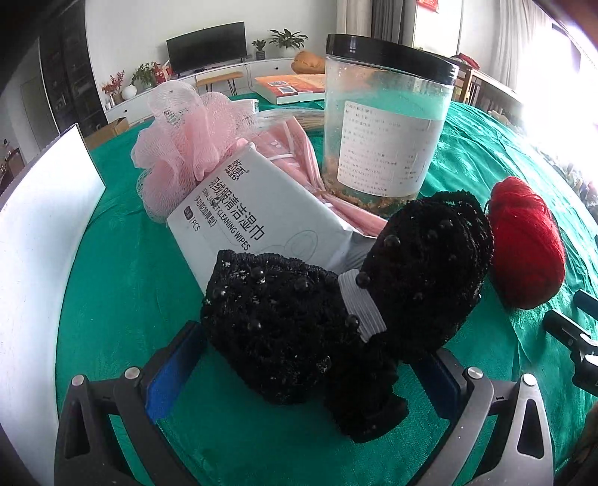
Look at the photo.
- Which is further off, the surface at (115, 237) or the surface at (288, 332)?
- the surface at (115, 237)
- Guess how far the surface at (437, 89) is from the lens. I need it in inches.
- about 2.9 in
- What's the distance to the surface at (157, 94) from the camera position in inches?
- about 3.4 in
